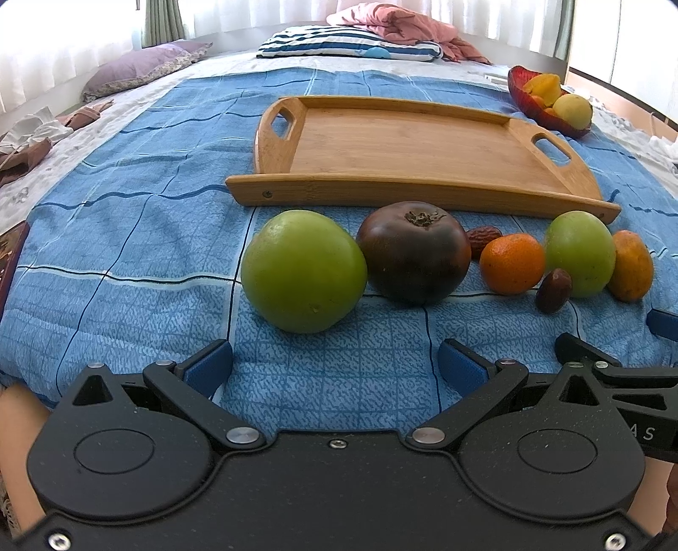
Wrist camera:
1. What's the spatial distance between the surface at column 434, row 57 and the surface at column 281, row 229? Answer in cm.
125.8 centimeters
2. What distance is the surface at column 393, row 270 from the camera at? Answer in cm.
15.6 centimeters
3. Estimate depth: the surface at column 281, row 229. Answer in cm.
13.6 centimeters
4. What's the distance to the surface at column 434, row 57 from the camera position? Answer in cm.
100.6 centimeters
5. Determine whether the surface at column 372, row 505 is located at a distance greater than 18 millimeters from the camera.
yes
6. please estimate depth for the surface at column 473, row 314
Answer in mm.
164 millimeters
